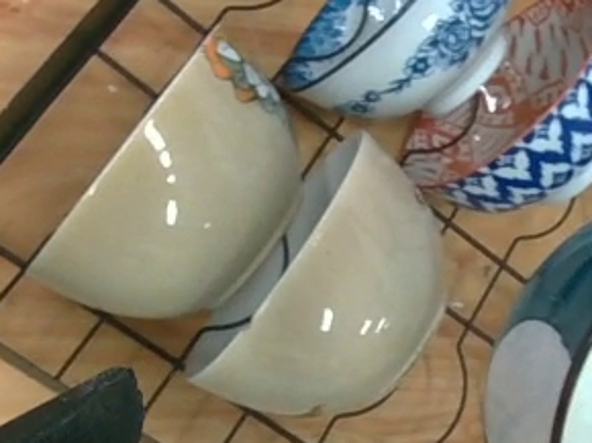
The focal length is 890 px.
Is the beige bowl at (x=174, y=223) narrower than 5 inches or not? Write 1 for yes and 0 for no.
1

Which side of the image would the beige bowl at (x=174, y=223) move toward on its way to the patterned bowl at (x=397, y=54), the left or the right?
right

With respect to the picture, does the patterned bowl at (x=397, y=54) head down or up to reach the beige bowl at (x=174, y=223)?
down

